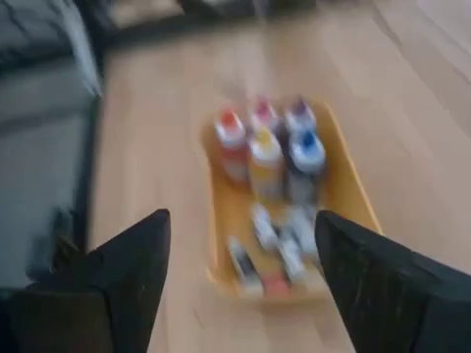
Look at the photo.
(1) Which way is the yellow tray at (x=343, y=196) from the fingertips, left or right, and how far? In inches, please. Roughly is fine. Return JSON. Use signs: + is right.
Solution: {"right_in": 5}
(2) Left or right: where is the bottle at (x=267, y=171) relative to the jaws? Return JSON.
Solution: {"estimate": "right"}
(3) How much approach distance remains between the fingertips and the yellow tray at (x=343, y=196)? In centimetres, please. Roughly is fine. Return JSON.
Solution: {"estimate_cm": 19}
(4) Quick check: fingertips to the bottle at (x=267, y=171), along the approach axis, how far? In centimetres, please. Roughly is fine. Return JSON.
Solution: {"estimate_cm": 19}
